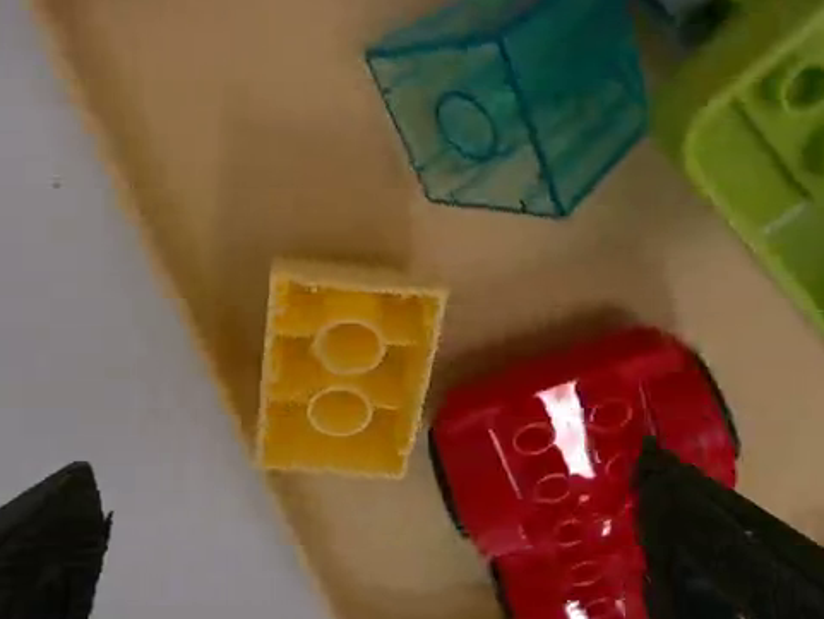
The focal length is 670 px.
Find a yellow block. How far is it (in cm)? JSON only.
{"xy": [353, 333], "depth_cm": 13.3}
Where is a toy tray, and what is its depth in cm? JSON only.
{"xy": [208, 28], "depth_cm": 12.3}
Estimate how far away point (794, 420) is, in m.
0.172
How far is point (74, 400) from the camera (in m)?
0.171
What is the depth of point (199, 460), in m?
0.181
